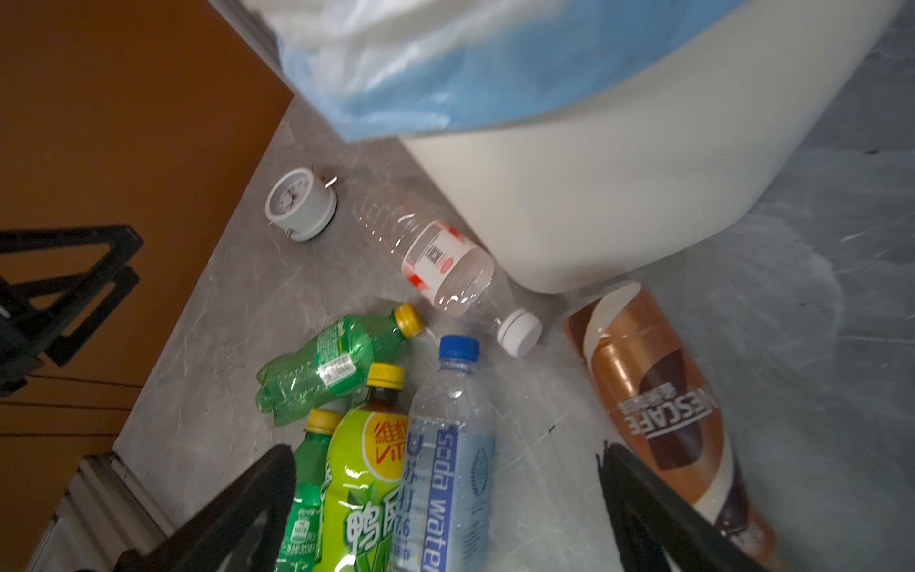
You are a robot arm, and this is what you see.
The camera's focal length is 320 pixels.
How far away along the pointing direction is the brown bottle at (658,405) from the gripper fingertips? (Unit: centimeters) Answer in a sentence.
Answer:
The axial distance from the jaws to the brown bottle at (658,405) is 6.1 centimeters.
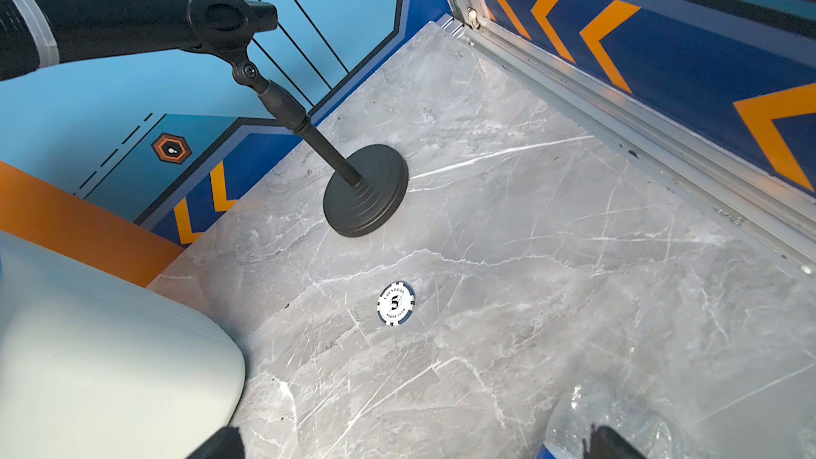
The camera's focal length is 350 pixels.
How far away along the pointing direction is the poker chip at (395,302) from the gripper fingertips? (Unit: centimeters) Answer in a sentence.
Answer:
The axial distance from the jaws to the poker chip at (395,302) is 21.3 centimeters.
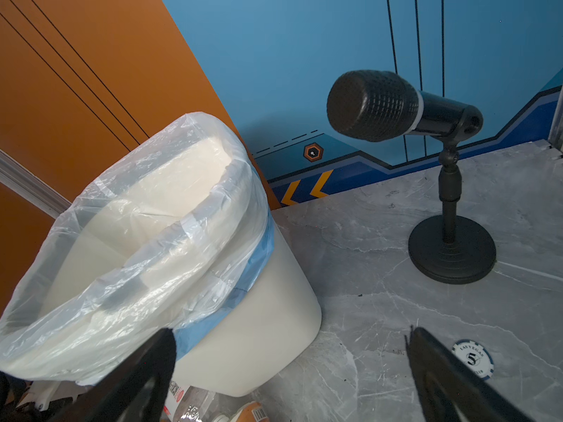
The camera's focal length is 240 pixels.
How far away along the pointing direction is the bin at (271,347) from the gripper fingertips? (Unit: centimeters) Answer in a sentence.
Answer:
The axial distance from the jaws to the bin at (271,347) is 13.3 centimeters.
